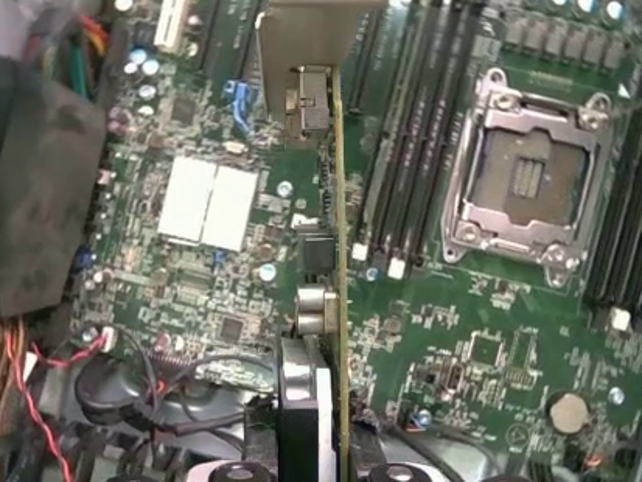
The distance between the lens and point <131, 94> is 0.315 m.
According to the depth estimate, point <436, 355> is 0.327 m from the camera.
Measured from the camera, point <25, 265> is 0.244 m away.
